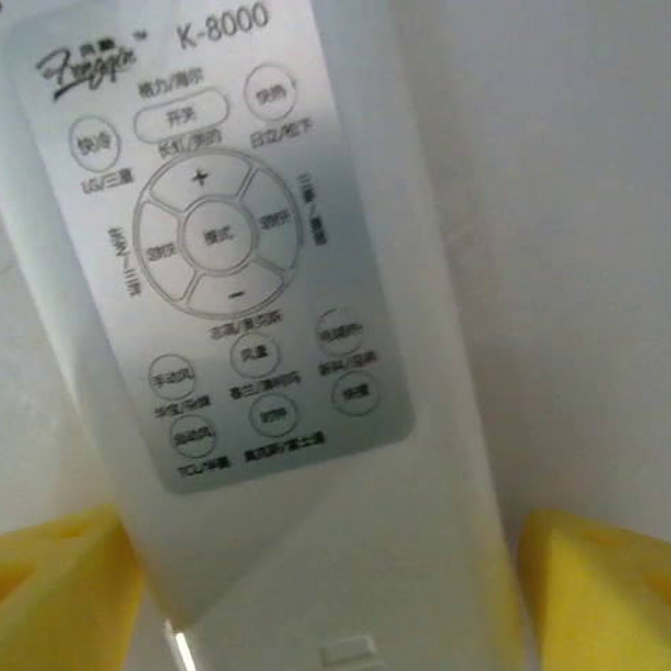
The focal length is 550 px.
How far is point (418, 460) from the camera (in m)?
0.074
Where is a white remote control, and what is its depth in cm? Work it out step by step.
Position in the image: (203, 164)
Opposite edges: (63, 369), (448, 284)
Span in pixels = sqrt((448 - 63)^2 + (369 - 284)^2) = 394 px
Actual span: about 5.0 cm
Depth = focal length * actual span / span in pixels = 550 * 5.0 / 394 = 7.0 cm
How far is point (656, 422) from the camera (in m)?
0.092
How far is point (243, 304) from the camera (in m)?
0.068
